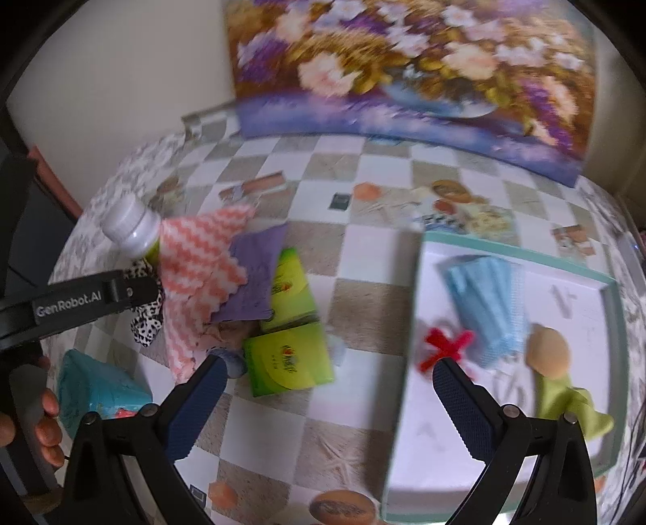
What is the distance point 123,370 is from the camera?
0.200 m

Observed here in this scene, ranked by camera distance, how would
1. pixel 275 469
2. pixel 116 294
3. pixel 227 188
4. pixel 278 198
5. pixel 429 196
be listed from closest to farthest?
pixel 116 294 → pixel 275 469 → pixel 429 196 → pixel 278 198 → pixel 227 188

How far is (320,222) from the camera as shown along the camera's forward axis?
25.1 centimetres

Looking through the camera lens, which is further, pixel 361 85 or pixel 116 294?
pixel 361 85

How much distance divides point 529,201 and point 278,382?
360 mm

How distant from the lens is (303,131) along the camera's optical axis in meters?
0.329

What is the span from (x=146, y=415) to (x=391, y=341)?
0.572 feet

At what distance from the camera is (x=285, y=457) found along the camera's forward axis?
0.521 ft

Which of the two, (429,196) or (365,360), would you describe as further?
(429,196)

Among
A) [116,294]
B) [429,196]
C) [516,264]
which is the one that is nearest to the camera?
[116,294]

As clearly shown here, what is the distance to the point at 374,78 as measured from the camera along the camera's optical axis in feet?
0.801

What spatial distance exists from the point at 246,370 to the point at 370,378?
0.103 meters

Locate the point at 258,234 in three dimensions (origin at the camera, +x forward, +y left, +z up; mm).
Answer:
(209, 60, 44)

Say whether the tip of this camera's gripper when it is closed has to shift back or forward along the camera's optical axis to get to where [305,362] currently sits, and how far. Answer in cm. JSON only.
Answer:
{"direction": "forward", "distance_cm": 3.9}

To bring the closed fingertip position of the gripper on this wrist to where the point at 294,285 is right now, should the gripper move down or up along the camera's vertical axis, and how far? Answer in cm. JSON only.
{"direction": "up", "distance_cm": 3.6}

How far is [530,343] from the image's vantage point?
166 mm

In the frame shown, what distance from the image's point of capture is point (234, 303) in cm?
18.1

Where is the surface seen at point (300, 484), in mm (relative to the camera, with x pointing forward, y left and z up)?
(148, 21, -157)

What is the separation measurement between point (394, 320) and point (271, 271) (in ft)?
0.351

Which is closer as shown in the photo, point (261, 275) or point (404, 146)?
point (261, 275)

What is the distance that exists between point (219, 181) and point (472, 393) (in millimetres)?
365

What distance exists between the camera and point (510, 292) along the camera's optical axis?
171 mm

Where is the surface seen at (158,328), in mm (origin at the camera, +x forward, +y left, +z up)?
(212, 177, -46)

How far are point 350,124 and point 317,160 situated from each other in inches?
3.27

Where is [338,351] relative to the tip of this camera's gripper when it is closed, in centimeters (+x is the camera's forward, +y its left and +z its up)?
(6.4, -0.8, -1.7)

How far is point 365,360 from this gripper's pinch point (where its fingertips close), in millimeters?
69

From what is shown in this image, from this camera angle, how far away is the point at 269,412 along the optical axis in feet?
0.580
